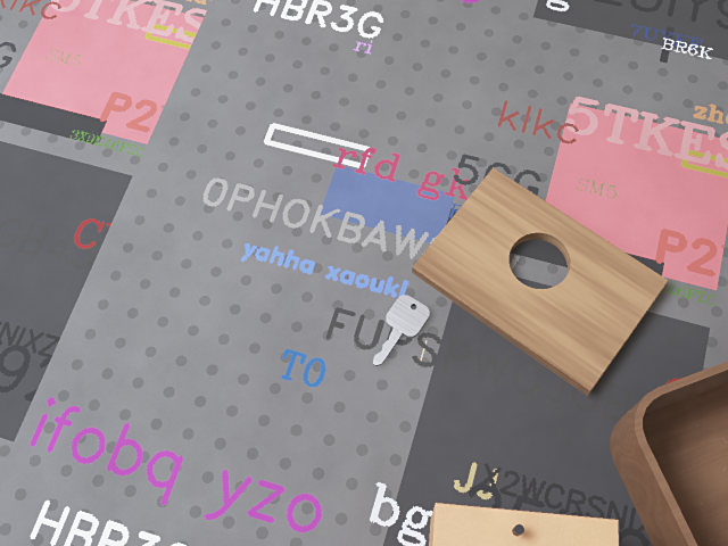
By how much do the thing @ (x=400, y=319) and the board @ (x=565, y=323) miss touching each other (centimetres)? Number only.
1.4

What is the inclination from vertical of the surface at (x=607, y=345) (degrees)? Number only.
90

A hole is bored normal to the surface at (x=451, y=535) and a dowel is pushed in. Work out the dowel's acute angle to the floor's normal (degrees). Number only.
0

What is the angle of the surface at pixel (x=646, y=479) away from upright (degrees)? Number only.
0

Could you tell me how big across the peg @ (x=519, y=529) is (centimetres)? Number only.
0.5

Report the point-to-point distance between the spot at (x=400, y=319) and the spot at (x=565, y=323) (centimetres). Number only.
10.0

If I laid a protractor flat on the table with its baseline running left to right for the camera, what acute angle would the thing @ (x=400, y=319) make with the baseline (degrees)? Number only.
56

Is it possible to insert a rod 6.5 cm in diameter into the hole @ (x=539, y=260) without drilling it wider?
Nope.

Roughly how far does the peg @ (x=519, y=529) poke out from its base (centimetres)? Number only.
1.0

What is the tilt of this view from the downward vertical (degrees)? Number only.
22

